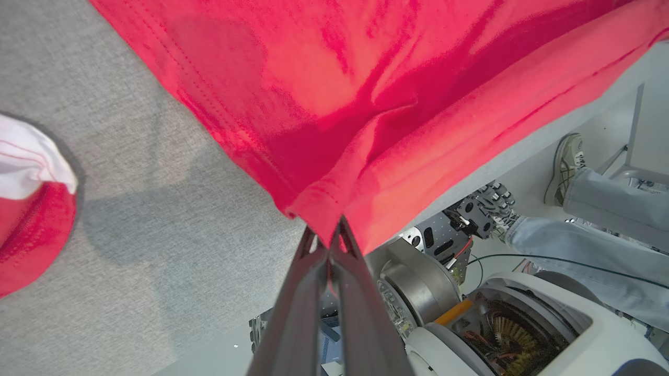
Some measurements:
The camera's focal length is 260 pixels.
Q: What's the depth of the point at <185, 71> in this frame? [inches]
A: 4.9 in.
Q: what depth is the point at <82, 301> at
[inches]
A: 5.9 in.
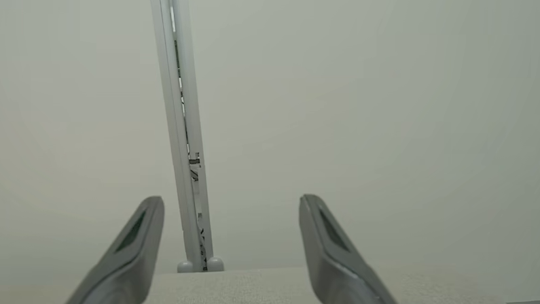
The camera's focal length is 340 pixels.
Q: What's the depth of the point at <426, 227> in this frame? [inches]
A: 32.3 in.
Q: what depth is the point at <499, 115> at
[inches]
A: 30.3 in.
